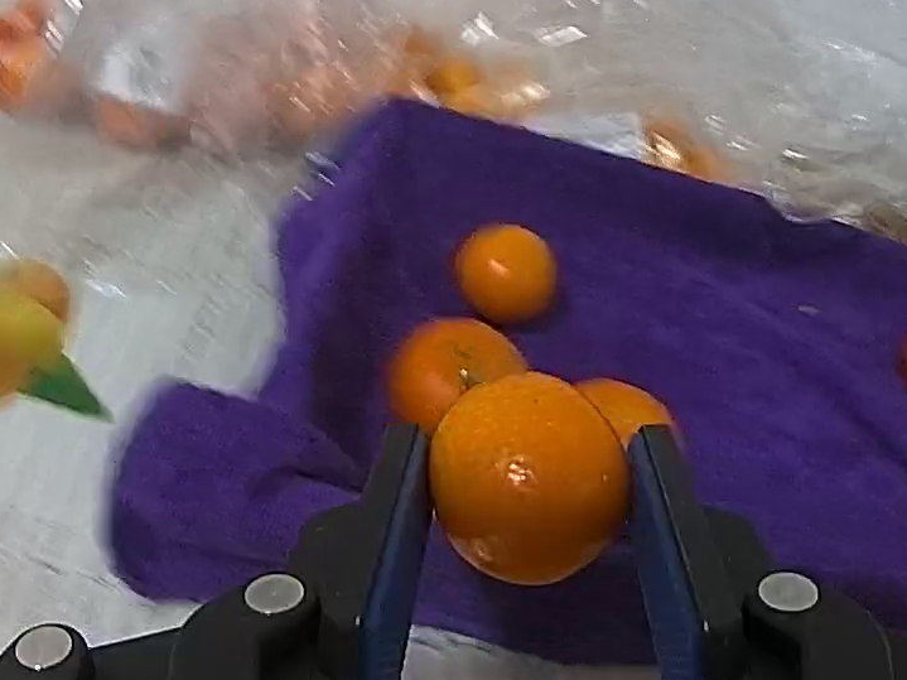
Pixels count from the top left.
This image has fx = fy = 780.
Estimate the distance from the camera to the purple towel @ 767,327.
About 32.0 cm from the camera.
How wide does the orange @ 529,480 measure?
About 2.8 cm.
What's the depth to the orange @ 529,480?
Maybe 10.3 cm.
